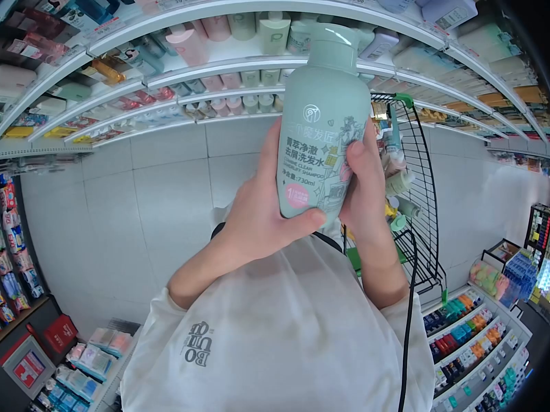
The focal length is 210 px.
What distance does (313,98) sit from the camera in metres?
0.149

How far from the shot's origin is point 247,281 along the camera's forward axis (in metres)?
0.261

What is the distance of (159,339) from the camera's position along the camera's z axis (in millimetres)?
211

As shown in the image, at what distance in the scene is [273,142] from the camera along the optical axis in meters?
0.203

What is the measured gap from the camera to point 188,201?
4.602 ft

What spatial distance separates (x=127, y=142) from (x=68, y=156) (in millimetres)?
499

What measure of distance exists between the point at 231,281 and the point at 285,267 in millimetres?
77

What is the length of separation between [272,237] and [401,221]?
0.778 meters

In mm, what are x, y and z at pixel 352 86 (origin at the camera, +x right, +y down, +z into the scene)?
(67, -98, 146)

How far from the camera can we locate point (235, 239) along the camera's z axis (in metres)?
0.231

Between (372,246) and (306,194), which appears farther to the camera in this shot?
(372,246)

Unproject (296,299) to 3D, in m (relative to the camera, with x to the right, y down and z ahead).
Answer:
(0.028, 0.112, 0.236)

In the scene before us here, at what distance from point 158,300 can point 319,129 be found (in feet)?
1.093

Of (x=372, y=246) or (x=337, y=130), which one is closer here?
(x=337, y=130)

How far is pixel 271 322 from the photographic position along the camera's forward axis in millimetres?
207

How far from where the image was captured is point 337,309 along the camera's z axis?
0.226 meters

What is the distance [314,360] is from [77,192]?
2138mm

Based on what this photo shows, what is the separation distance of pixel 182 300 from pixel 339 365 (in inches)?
9.99

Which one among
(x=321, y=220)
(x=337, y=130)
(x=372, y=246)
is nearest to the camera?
(x=337, y=130)

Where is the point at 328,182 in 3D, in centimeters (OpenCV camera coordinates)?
(4.8, -2.1, 18.5)

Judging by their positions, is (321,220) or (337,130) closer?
(337,130)

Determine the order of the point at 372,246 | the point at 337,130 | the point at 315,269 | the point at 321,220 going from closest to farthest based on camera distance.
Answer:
the point at 337,130 → the point at 321,220 → the point at 372,246 → the point at 315,269

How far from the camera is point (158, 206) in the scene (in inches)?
54.77
